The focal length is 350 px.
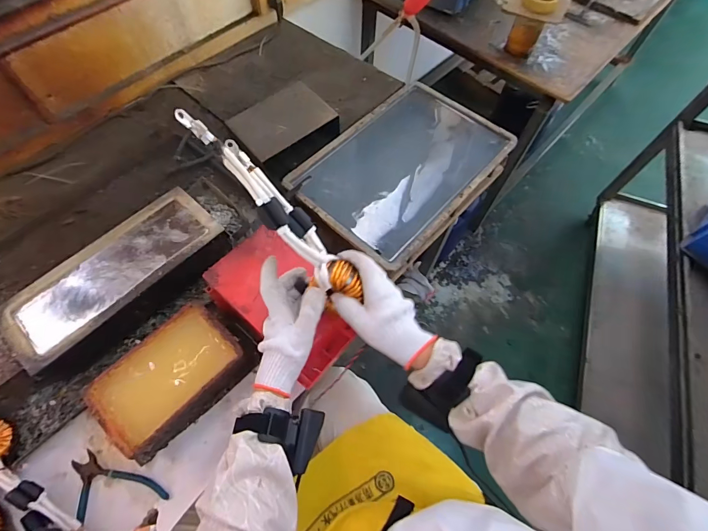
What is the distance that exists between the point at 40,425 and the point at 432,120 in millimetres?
989

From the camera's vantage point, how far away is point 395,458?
1.753 ft

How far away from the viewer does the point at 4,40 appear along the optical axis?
693 mm

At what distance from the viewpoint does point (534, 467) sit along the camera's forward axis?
1.133 feet

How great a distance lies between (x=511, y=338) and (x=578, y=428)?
4.540 ft

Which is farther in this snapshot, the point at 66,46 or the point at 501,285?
the point at 501,285

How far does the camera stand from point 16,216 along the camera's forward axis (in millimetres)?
752

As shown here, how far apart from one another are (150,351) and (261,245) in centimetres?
23.4

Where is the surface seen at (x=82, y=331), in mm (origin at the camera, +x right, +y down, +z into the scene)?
(-408, 99, 534)

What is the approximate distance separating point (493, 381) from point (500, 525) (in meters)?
0.129

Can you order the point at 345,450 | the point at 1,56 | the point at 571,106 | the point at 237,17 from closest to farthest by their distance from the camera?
the point at 345,450, the point at 1,56, the point at 237,17, the point at 571,106

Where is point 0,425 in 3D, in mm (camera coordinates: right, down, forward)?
(-514, 233, 515)

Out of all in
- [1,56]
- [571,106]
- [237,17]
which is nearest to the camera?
[1,56]

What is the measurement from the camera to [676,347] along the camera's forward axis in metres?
0.921

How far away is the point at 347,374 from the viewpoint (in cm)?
65.1

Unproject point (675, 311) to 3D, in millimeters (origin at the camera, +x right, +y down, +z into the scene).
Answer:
(883, 127, 975)

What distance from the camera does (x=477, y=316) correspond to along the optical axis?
5.023 feet

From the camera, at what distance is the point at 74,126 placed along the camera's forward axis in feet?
2.751

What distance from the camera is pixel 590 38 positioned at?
3.609ft

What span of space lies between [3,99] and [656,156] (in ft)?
6.674

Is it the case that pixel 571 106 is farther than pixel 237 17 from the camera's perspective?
Yes

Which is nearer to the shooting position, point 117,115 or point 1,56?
point 1,56

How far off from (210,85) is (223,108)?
7.0 centimetres
